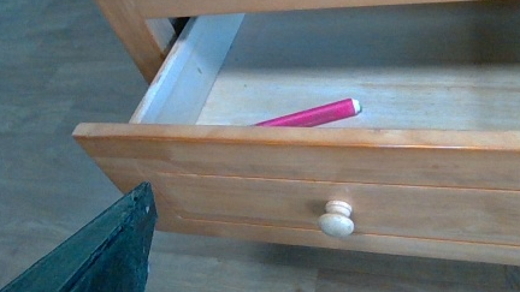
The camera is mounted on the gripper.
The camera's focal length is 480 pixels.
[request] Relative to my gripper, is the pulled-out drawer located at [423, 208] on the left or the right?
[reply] right
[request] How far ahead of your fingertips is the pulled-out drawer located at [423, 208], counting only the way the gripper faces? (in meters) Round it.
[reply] 0.16
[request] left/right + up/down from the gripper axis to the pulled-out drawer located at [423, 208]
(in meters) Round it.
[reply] right by 0.07 / down by 0.15
